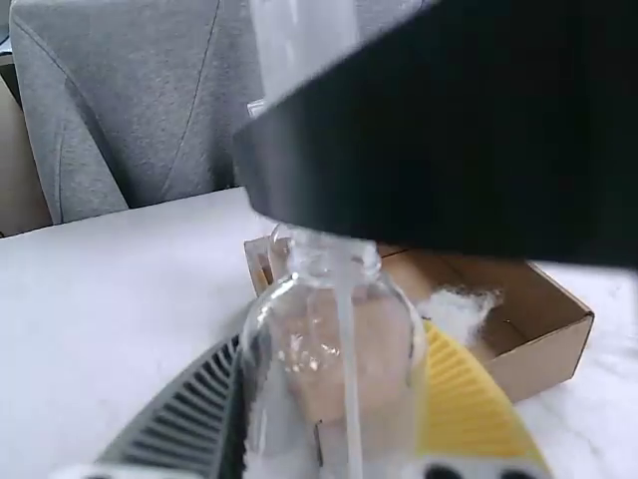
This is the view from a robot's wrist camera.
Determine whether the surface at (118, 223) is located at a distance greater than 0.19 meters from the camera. Yes.
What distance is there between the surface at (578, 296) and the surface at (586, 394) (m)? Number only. 0.087
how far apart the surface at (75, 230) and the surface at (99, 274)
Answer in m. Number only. 0.091
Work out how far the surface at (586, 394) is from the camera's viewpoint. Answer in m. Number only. 0.257
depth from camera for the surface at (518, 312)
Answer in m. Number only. 0.286
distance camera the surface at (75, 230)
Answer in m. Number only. 0.451
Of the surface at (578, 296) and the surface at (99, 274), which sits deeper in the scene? surface at (99, 274)
